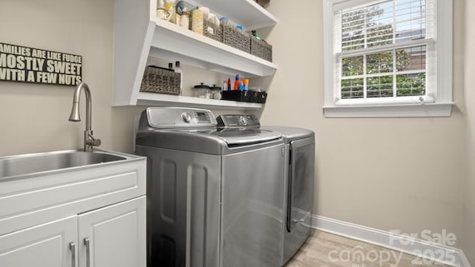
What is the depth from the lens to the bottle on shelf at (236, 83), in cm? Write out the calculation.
Edge pixels: (237, 74), (236, 90)
True span parallel to the image plane ~ 16.1 cm
Apparent span = sqrt((237 - 236)**2 + (90 - 74)**2) = 16 px
Focal length ~ 260 px
Depth = focal length * true span / apparent span = 260 * 16.1 / 16 = 261.6 cm
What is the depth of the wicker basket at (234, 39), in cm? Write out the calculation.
Edge pixels: (221, 32), (250, 43)
True span parallel to the image plane ~ 27.1 cm
Apparent span = sqrt((250 - 221)**2 + (43 - 32)**2) = 31 px
Depth = focal length * true span / apparent span = 260 * 27.1 / 31 = 227.3 cm
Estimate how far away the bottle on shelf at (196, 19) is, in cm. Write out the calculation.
Edge pixels: (197, 8), (197, 33)
True span parallel to the image plane ~ 18.2 cm
Apparent span = 33 - 8 = 25 px
Depth = focal length * true span / apparent span = 260 * 18.2 / 25 = 189.3 cm
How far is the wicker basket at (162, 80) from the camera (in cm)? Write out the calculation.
Edge pixels: (141, 80), (181, 80)
True span parallel to the image plane ~ 27.7 cm
Apparent span = 181 - 141 = 40 px
Depth = focal length * true span / apparent span = 260 * 27.7 / 40 = 180.1 cm
